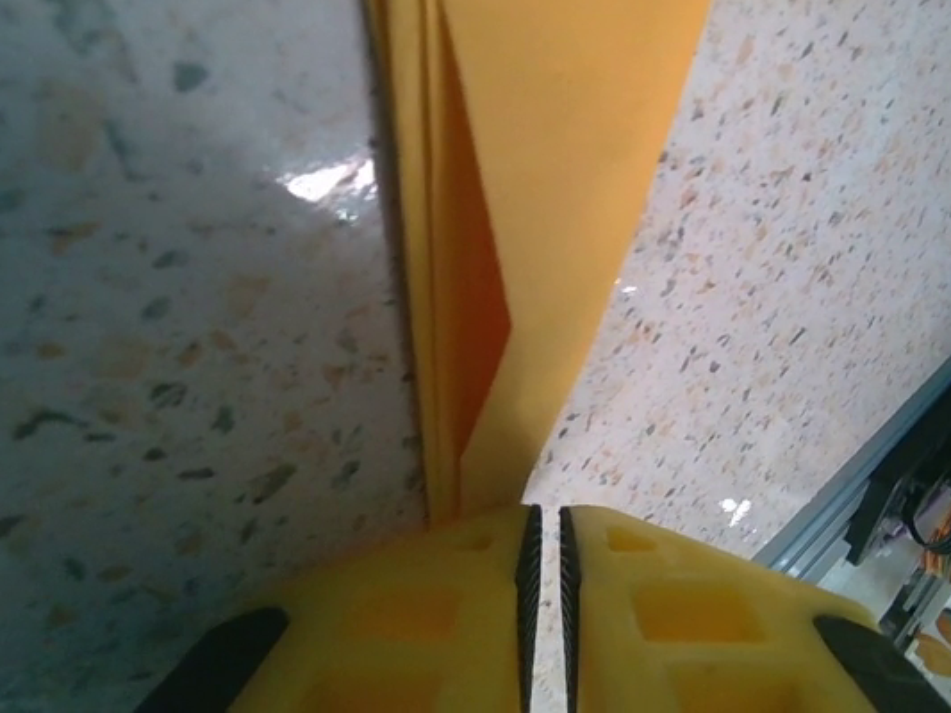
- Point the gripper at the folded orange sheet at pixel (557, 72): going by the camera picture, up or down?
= up
